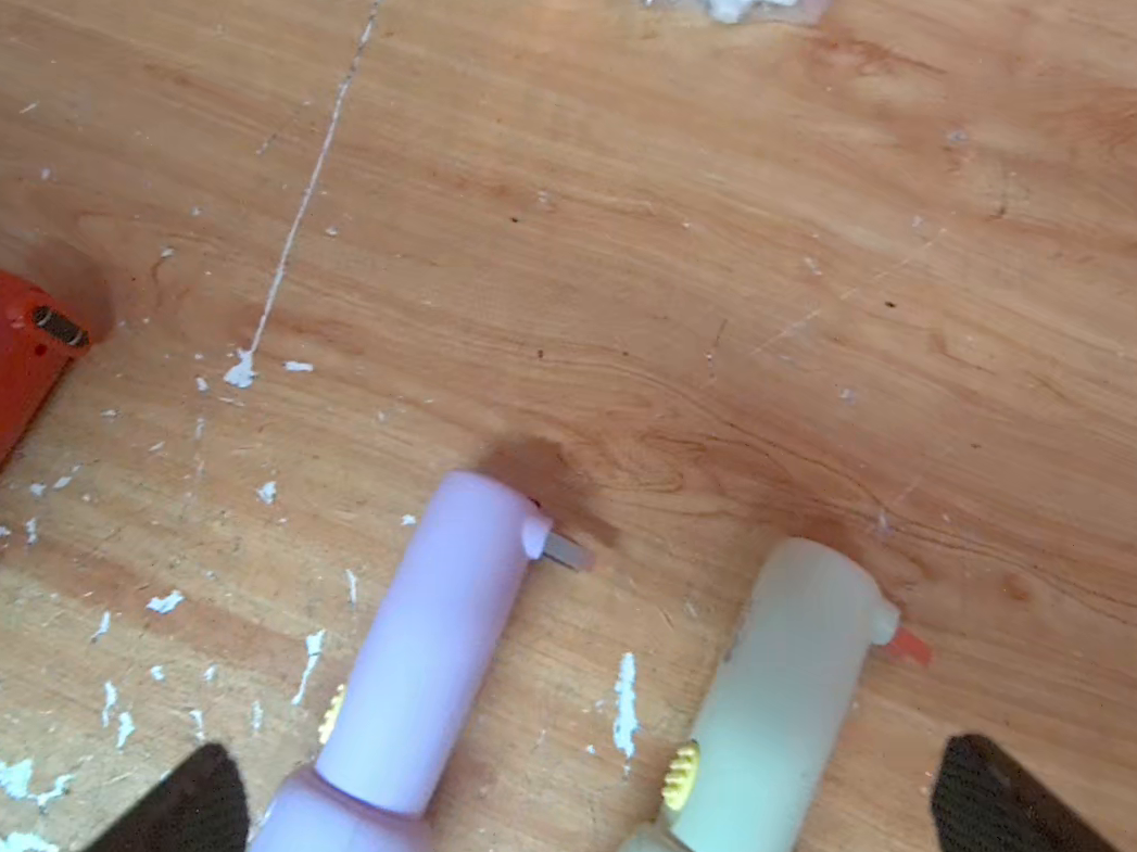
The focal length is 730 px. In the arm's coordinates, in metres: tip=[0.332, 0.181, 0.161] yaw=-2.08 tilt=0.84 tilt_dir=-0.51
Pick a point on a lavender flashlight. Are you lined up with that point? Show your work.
Lavender flashlight: at (415, 664)
Spot straight below the gripper: (595, 715)
Error right in the image ≈ -0.051 m
Error up in the image ≈ 0.014 m
Image right, in the arm's axes = (cos(yaw), sin(yaw)) = (cos(-2.08), sin(-2.08)) = (-0.487, -0.873)
Image up, in the arm's axes = (-sin(yaw), cos(yaw)) = (0.873, -0.487)
Move = error right × image right + error up × image up = -0.051 × (-0.487, -0.873) + 0.014 × (0.873, -0.487) = (0.037, 0.038) m
New position = tip + move = (0.332, 0.181) + (0.037, 0.038) = (0.369, 0.219) m
Distance to move = √(0.037² + 0.038²) = 0.053 m
Lined up (within 0.02 m)? 0.053 ≥ 0.02, so no
